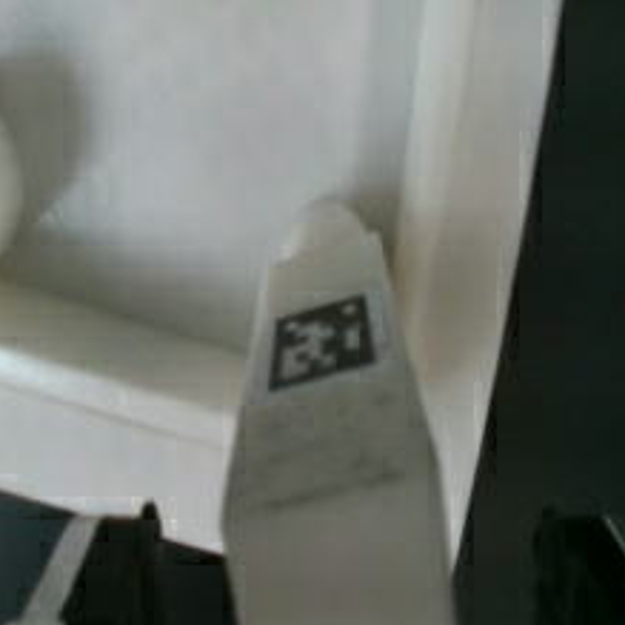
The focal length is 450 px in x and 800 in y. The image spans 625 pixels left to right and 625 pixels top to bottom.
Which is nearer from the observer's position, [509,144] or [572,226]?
[509,144]

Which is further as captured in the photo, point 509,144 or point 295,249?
point 295,249

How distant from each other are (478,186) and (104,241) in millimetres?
113

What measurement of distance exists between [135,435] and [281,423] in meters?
0.073

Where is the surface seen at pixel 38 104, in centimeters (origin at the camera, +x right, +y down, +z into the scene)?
(-8.2, -3.5, 13.7)

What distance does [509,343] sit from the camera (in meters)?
0.154

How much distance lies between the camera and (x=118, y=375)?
0.130 meters

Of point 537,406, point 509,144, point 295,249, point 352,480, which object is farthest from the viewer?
point 537,406

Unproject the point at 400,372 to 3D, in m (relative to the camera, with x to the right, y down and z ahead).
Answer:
(0.015, 0.006, 0.078)

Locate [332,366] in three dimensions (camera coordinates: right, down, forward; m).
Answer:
(0.004, 0.006, 0.083)

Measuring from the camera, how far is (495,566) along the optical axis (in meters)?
0.172

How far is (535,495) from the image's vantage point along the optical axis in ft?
0.544

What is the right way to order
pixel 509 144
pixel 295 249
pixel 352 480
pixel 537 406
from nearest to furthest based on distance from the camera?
pixel 352 480, pixel 509 144, pixel 295 249, pixel 537 406

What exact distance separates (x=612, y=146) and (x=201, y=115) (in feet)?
0.421

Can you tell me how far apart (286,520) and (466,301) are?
7.5cm

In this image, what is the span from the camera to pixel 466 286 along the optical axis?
120 mm

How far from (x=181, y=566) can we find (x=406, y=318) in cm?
10.6

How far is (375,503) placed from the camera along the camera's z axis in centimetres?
6.2

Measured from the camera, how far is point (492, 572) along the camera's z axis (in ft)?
0.567

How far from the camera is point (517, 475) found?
164 millimetres

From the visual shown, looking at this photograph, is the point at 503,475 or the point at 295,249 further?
the point at 503,475

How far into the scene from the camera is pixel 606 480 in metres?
0.165

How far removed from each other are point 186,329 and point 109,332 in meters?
0.023
